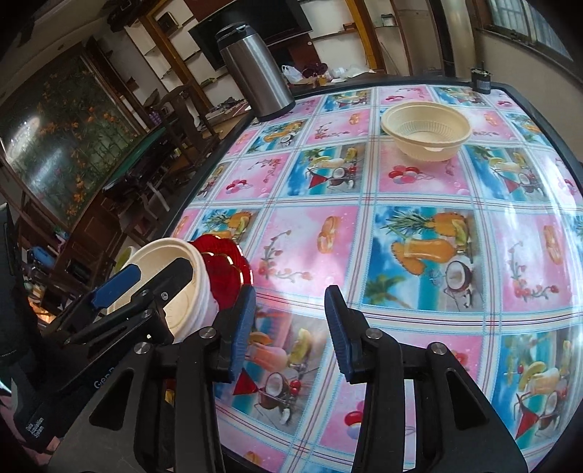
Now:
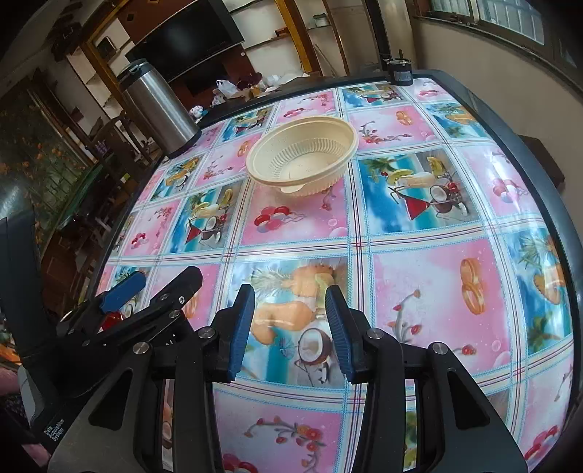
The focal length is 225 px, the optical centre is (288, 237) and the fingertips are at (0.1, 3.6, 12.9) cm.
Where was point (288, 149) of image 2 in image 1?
[409, 124]
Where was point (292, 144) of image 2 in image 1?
[412, 120]
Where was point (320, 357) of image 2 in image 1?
[464, 285]
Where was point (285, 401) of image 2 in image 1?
[436, 328]
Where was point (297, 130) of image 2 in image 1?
[417, 109]
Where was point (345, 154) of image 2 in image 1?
[466, 135]
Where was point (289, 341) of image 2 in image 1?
[438, 272]
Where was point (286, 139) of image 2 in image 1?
[409, 114]
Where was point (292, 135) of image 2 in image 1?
[413, 113]
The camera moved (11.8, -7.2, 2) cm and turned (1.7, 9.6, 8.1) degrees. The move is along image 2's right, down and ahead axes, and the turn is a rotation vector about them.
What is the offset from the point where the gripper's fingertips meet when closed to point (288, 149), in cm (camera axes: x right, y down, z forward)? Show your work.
Match in image 1: (409, 124)
Lens distortion: too large to triangulate
Estimated depth ≈ 31.6 cm
Right of the camera ≈ 0.0 cm
Down from the camera ≈ -13.1 cm
Offset = (right, down, depth) - fingertips = (0.0, -13.1, 31.6) - (0.1, 3.6, 12.9) = (-0.1, -16.7, 18.7) cm
Between the fingers? no
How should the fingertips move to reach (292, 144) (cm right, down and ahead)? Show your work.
Match in image 1: (412, 120)
Lens distortion: too large to triangulate
Estimated depth ≈ 31.3 cm
Right of the camera ≈ 0.5 cm
Down from the camera ≈ -13.9 cm
Offset = (right, down, depth) - fingertips = (0.5, -13.9, 31.3) - (0.1, 3.6, 12.9) = (0.4, -17.5, 18.4) cm
Between the fingers? no
